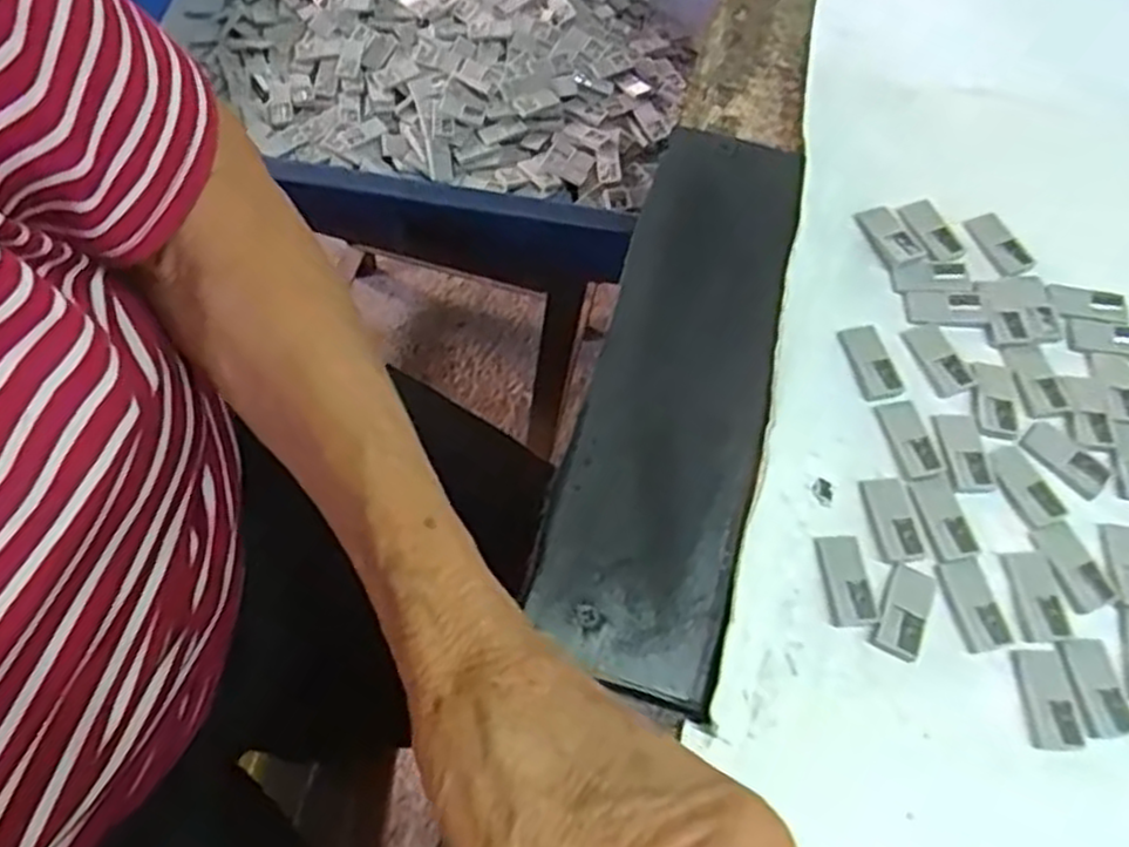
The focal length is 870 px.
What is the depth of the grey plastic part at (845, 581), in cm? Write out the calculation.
Opposite edges: (836, 536), (857, 627)
True size: about 2.9 cm
Size in the image = sqrt((857 - 836)^2 + (627 - 536)^2) = 93 px
Distance from the camera = focal length * true size / size in the image = 870 * 2.9 / 93 = 27.1 cm
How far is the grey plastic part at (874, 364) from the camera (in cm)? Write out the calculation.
Opposite edges: (855, 327), (886, 399)
True size: about 2.8 cm
Size in the image = sqrt((886 - 855)^2 + (399 - 327)^2) = 78 px
Distance from the camera = focal length * true size / size in the image = 870 * 2.8 / 78 = 31.2 cm
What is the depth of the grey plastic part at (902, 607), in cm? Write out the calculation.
Opposite edges: (915, 569), (891, 654)
True size: about 2.7 cm
Size in the image = sqrt((915 - 891)^2 + (654 - 569)^2) = 88 px
Distance from the camera = focal length * true size / size in the image = 870 * 2.7 / 88 = 26.7 cm
